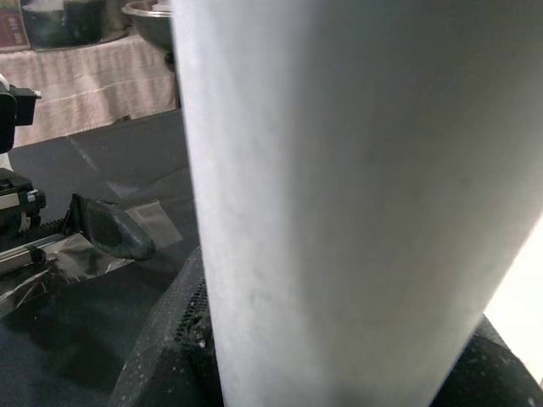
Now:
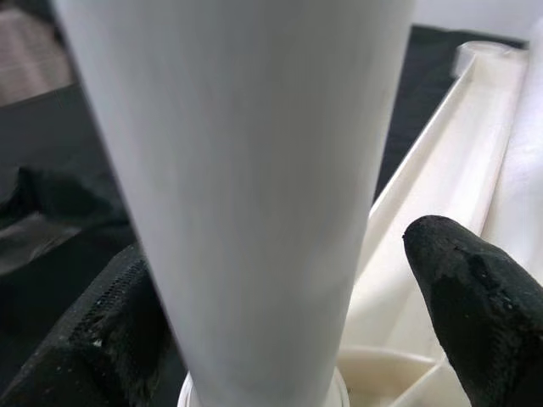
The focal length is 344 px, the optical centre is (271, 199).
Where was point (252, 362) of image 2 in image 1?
out of view
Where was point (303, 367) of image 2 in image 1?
out of view
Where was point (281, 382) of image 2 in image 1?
out of view
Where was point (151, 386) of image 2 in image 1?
on the gripper
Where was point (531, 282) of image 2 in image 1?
on the gripper
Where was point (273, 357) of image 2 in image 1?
out of view
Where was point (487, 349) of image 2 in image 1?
out of view
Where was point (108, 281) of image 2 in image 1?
on the gripper
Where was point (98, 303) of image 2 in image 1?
on the gripper
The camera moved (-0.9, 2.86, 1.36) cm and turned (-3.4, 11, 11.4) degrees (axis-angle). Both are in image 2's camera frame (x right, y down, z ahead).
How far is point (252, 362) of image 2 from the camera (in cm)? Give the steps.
Match in image 1: out of view, so can't triangulate
Estimated depth ≈ 6.5 cm
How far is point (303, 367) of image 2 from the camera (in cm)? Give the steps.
Match in image 1: out of view, so can't triangulate
Estimated depth ≈ 7.0 cm
